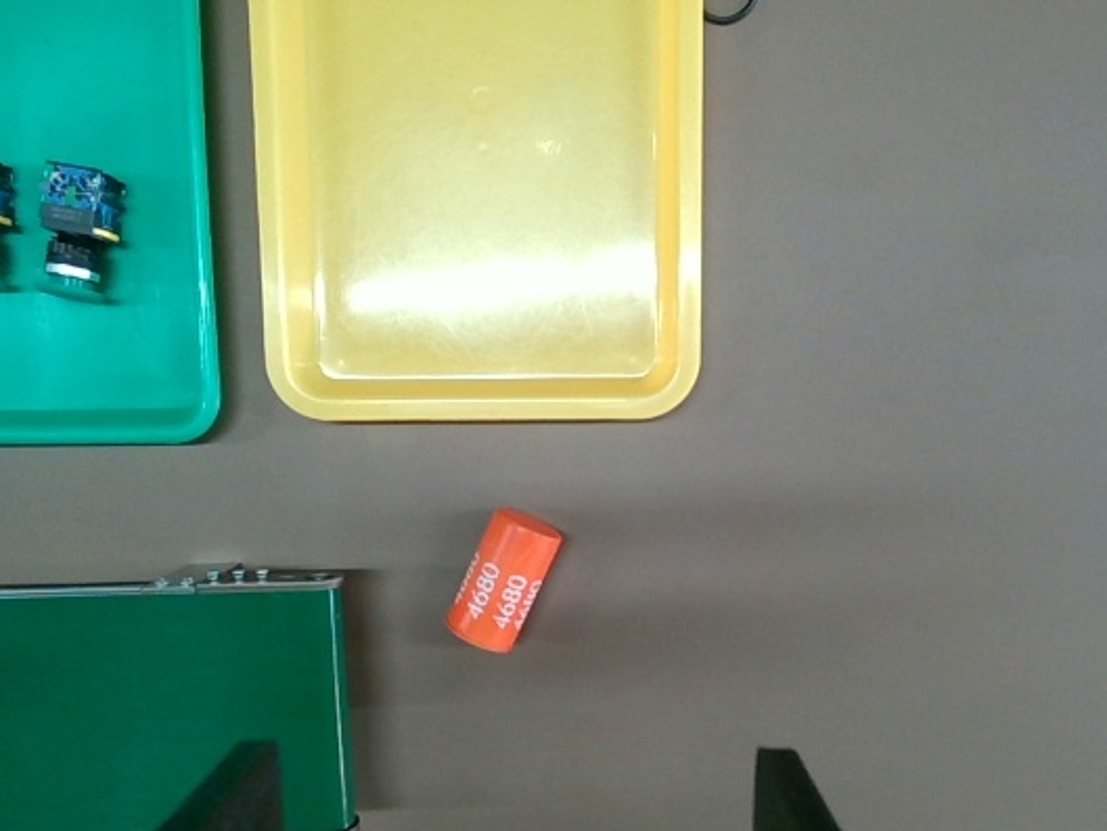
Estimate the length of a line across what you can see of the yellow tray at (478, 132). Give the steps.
Real size ≈ 26.4 cm
Opposite edges: (258, 193), (699, 193)
Size in pixels = 699 - 258 = 441 px
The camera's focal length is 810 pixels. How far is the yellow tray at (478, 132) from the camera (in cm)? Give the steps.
Depth = focal length * real size / size in pixels = 810 * 26.4 / 441 = 48.5 cm
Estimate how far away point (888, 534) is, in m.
0.528
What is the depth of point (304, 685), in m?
0.477
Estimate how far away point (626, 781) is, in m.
0.549
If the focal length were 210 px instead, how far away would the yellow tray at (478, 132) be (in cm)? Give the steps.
Depth = focal length * real size / size in pixels = 210 * 26.4 / 441 = 12.6 cm
